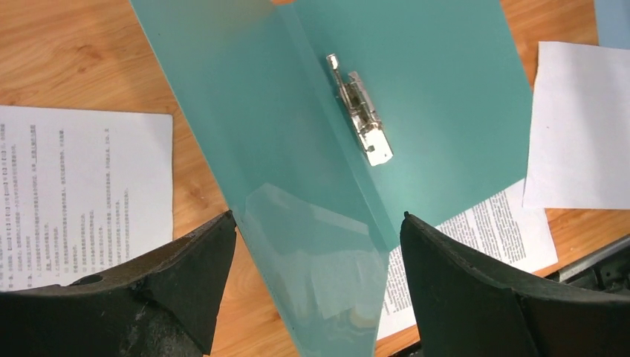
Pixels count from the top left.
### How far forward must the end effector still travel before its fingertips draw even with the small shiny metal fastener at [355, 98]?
21.6 centimetres

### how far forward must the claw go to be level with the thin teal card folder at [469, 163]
18.8 centimetres

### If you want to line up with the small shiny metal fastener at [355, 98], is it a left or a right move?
right

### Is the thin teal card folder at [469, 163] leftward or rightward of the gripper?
right

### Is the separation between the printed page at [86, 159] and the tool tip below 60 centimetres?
yep

